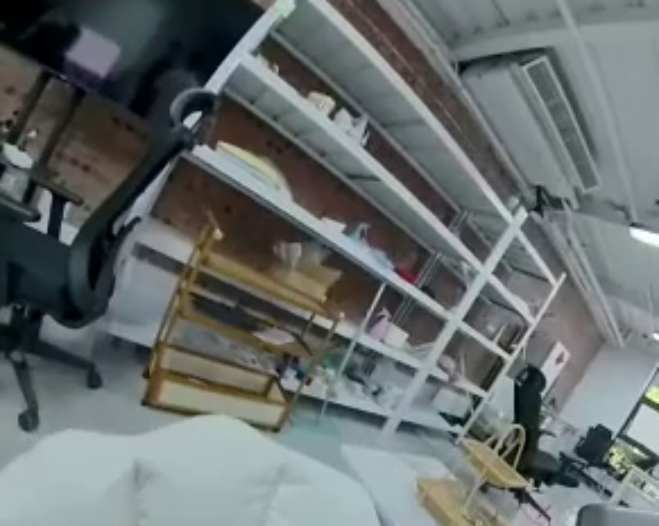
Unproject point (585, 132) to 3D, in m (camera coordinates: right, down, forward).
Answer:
(1.917, -1.186, 2.274)

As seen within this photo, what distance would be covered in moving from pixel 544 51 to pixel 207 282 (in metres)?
2.65

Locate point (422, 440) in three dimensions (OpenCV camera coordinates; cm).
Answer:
(70.0, 142.8, 243.2)

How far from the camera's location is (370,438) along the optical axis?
6.888ft

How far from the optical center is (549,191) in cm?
284.3

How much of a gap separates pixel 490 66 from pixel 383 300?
194.5cm

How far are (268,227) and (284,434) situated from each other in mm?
1293

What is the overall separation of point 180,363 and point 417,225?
5.597 ft

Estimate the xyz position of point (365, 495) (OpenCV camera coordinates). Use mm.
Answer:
(46, 428, 544)

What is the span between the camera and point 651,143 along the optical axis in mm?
1936

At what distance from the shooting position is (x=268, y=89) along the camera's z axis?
1.80 metres

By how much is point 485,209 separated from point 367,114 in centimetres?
110.6

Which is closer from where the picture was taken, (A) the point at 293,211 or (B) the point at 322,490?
(B) the point at 322,490

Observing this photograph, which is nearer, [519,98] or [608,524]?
[608,524]

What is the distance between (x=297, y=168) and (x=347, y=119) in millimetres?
479

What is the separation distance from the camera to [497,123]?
2.62 metres

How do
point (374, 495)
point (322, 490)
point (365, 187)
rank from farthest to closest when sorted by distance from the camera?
point (365, 187)
point (374, 495)
point (322, 490)

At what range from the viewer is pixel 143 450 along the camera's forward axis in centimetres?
47.1

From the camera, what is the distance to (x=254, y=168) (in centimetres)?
172.7

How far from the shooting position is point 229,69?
1.52 metres

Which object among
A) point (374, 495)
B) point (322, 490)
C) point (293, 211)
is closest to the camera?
point (322, 490)

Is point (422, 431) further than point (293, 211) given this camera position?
Yes

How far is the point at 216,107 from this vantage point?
123.5cm
